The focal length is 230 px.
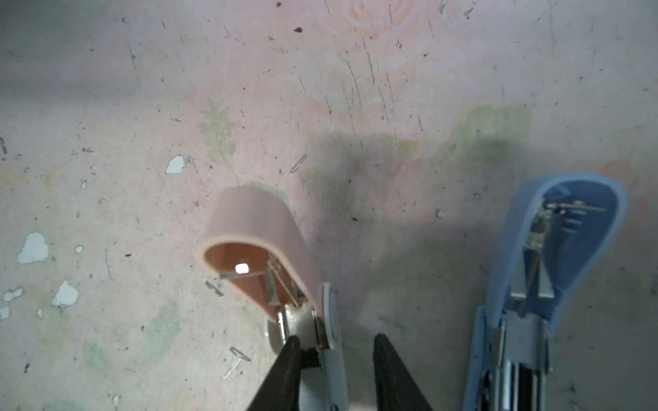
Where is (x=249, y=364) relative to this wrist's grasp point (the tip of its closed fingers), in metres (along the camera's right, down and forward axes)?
(-0.042, 0.021, 0.024)

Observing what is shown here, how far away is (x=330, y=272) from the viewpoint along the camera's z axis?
0.12m

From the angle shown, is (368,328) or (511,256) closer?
(511,256)

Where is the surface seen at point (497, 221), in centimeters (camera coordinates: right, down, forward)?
(7.9, 0.3, 11.2)

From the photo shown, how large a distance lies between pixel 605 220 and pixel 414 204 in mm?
64

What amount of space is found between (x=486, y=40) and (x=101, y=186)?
228mm

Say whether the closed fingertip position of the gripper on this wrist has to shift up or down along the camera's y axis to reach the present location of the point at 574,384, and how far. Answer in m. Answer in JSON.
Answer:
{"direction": "down", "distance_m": 0.019}

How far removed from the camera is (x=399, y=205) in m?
0.12

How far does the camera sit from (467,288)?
0.11m

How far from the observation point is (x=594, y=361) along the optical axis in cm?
10.2

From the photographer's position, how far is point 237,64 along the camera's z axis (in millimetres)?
135

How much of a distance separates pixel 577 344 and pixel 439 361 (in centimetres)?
6.1

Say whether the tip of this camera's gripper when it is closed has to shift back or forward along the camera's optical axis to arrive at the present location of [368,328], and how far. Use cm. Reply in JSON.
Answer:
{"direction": "forward", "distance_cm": 1.9}

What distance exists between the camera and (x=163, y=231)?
0.428 ft

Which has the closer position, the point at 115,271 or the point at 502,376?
the point at 502,376

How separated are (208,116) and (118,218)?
0.08 m

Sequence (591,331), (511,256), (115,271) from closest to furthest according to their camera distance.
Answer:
1. (511,256)
2. (591,331)
3. (115,271)

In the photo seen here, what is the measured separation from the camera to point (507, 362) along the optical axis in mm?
92

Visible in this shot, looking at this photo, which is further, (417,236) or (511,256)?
(417,236)

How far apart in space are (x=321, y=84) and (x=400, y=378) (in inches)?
5.14

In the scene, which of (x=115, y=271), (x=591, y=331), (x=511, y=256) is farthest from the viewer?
(x=115, y=271)

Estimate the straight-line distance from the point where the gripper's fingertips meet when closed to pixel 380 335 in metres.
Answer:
0.02

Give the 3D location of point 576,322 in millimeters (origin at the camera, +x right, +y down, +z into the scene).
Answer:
(109, 45, 104)

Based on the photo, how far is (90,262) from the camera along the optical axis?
13.3 cm

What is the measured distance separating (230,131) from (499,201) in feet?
0.48

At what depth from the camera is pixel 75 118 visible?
14.4 centimetres

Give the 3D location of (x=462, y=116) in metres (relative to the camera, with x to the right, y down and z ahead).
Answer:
(0.065, -0.047, 0.119)
